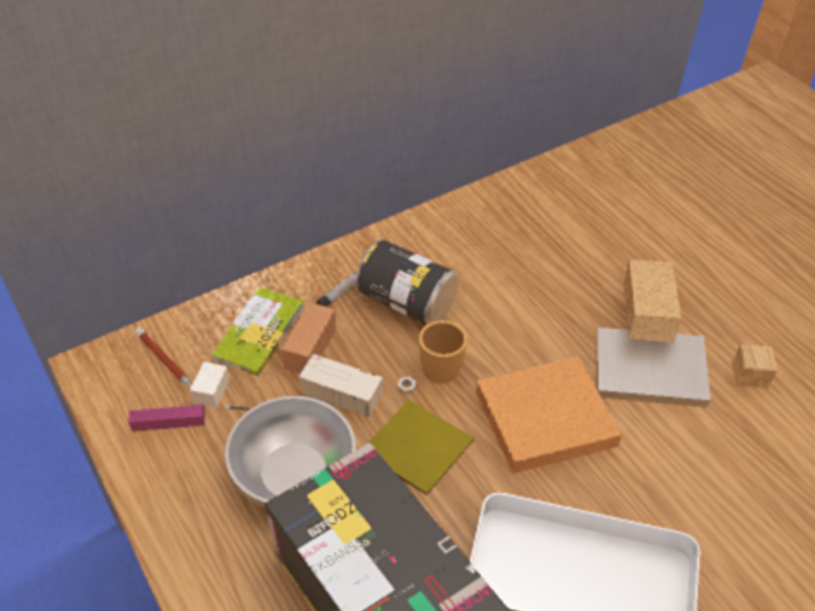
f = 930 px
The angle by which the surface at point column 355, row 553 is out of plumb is 90°.
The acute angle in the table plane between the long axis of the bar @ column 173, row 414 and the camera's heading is 82°.
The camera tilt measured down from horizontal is 47°.
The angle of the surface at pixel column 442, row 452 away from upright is 90°.
